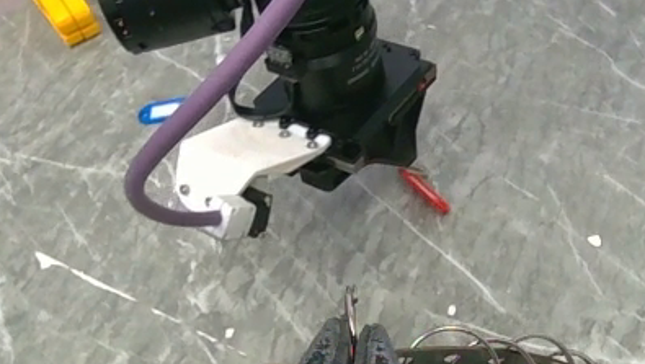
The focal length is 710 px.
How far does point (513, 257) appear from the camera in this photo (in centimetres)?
45.1

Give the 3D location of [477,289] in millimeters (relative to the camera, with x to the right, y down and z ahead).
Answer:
(99, 69, 440)

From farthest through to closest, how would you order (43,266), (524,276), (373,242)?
1. (43,266)
2. (373,242)
3. (524,276)

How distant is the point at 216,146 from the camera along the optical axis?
1.250ft

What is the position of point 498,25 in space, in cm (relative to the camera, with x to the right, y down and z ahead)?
(15.4, -13.5, 61.4)

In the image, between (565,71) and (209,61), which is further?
(209,61)

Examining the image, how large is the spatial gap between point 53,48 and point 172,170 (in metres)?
0.234

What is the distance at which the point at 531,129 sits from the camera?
0.523 meters

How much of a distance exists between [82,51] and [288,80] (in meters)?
0.383

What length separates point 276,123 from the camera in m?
0.397

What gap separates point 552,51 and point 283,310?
0.313 meters

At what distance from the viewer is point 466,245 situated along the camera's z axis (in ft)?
1.522

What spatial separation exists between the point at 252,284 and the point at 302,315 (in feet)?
0.151

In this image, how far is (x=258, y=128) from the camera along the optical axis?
394 millimetres

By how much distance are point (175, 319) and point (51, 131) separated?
0.802 feet

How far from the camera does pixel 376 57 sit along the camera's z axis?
0.390m

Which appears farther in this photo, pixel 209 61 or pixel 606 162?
pixel 209 61

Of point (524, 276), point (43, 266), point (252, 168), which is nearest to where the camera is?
point (252, 168)

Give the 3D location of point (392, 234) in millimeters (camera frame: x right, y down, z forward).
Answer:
(49, 36, 483)

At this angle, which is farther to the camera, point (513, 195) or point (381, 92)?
point (513, 195)

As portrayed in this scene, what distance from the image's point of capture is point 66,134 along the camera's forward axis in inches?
24.49

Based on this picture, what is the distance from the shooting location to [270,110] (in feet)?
1.315

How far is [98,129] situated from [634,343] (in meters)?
0.454
